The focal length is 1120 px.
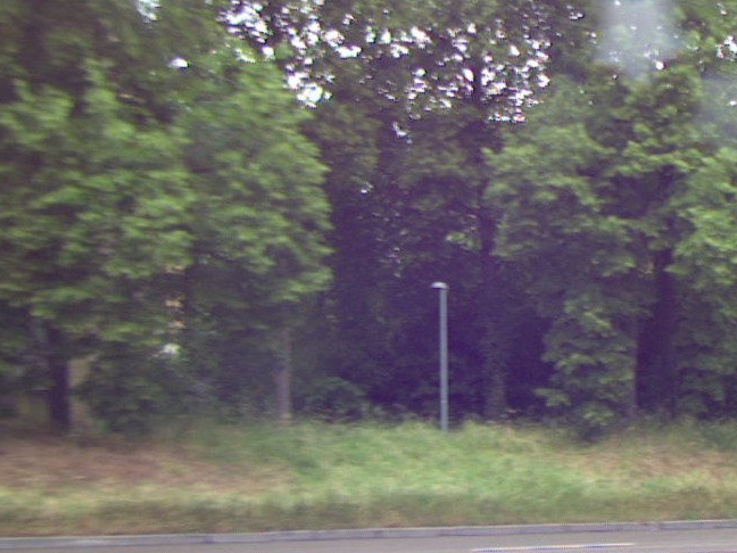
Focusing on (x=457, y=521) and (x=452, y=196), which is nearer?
(x=457, y=521)

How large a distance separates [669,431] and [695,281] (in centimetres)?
362

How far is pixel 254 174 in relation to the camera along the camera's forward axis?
21102 millimetres

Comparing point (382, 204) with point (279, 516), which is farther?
point (382, 204)

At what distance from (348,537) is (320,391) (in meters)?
16.3

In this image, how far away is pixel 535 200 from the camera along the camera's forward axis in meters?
30.8

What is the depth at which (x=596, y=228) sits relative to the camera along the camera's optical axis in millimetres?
25783

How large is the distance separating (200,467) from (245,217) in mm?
4428

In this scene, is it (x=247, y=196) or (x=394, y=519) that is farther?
(x=247, y=196)

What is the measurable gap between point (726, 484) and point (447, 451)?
609cm

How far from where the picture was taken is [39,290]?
20859 millimetres

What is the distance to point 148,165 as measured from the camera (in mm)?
19937

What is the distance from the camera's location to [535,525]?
66.3 ft

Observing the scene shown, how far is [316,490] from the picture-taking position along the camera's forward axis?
63.5 feet

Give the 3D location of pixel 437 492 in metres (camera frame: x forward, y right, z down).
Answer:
(20.39, 1.28, 3.82)

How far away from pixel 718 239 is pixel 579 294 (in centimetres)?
372

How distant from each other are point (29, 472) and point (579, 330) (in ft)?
45.3

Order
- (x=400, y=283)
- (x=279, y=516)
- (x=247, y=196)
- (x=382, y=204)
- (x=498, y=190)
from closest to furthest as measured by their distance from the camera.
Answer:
(x=279, y=516) → (x=247, y=196) → (x=498, y=190) → (x=400, y=283) → (x=382, y=204)

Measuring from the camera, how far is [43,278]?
1982 centimetres

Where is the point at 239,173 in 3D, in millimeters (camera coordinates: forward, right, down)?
(21157, -2317, -1755)

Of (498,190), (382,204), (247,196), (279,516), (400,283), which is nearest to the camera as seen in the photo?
(279,516)

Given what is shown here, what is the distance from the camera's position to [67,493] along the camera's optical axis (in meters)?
18.1

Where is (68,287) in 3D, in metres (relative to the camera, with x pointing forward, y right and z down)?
(19.47, -5.00, 0.22)
